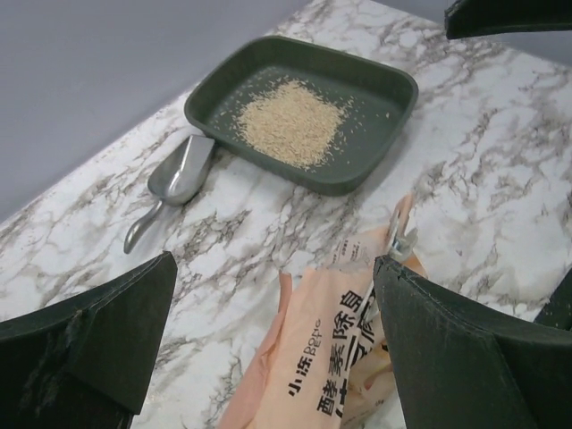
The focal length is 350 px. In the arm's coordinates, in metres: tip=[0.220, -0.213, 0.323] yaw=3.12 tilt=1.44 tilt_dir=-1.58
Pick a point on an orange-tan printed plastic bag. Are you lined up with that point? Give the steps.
Orange-tan printed plastic bag: at (318, 373)
Spot straight below the gripper: (312, 352)
Gap right in the picture ≈ 0.005 m
Gap up in the picture ≈ -0.018 m
Picture right, in the arm's axes = (cos(yaw), sin(yaw)) = (cos(3.12), sin(3.12)) = (-1.000, 0.022)
Picture up, in the arm's axes = (-sin(yaw), cos(yaw)) = (-0.022, -1.000)
Move = gap right · picture right + gap up · picture up = 0.005 · (-1.000, 0.022) + (-0.018) · (-0.022, -1.000) = (-0.005, 0.018) m
New position = tip + move = (0.220, -0.213) + (-0.005, 0.018) = (0.215, -0.195) m
Length of the move = √((-0.005)² + 0.018²) = 0.019 m
Lined up (within 0.02 m)? 0.019 < 0.02, so yes
